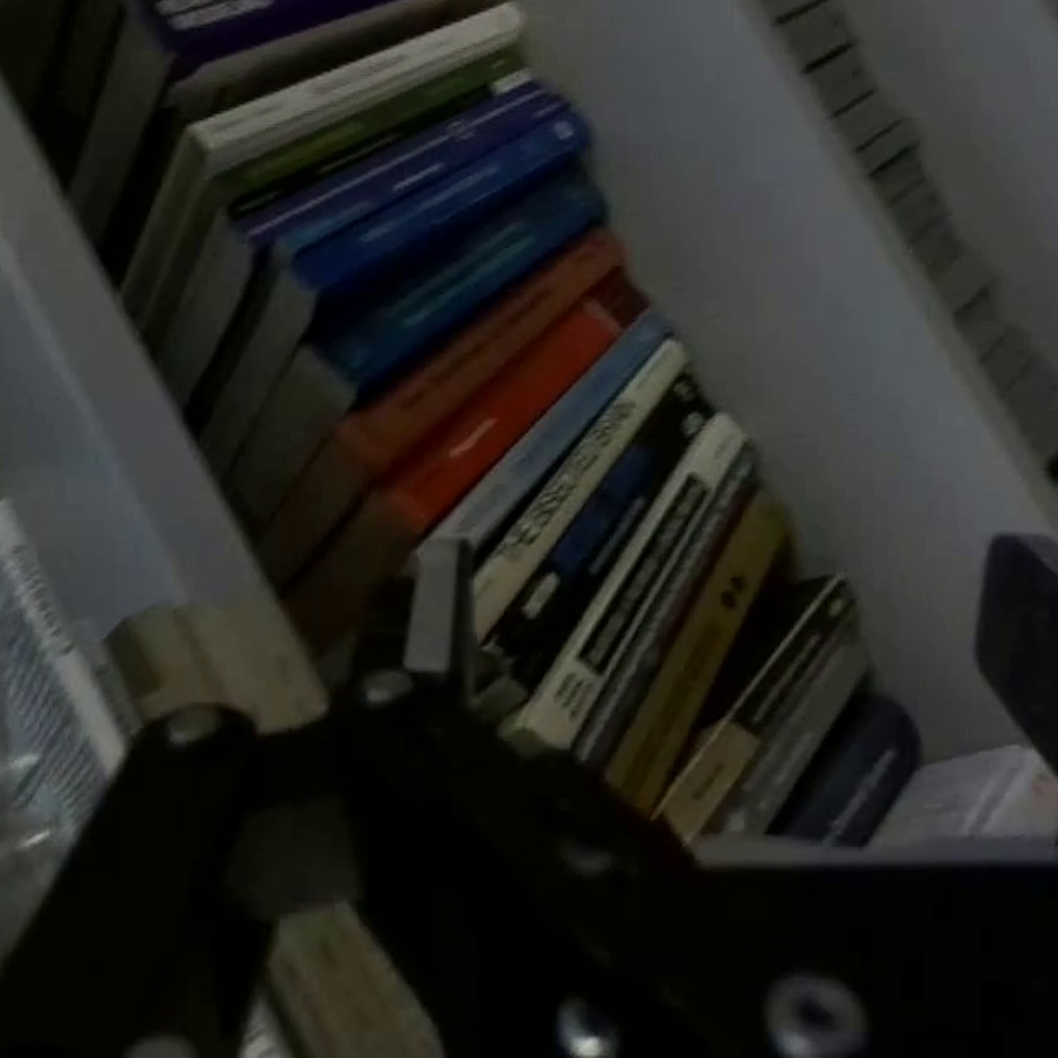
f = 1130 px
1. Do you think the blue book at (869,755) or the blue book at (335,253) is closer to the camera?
the blue book at (335,253)
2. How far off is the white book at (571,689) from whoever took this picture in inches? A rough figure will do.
about 20 inches
